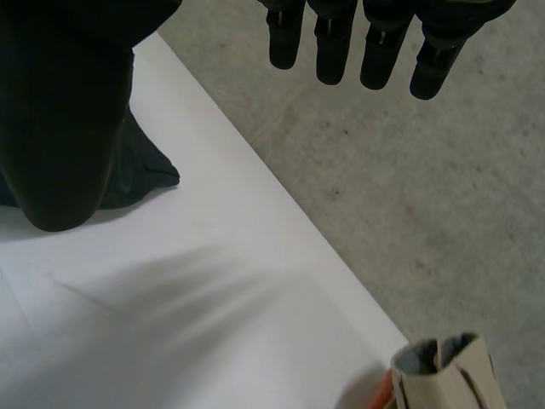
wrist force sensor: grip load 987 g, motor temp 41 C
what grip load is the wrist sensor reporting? The grip load reads 987 g.
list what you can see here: Black robot fingers and thumb, a white tabletop, a dark fabric-like item, a tan folded thing with a bit of orange beside it, and a grey floor.
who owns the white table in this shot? can't tell from the photo
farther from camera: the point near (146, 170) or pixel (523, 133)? pixel (523, 133)
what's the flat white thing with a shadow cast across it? a tabletop
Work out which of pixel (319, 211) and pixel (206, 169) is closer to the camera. pixel (206, 169)
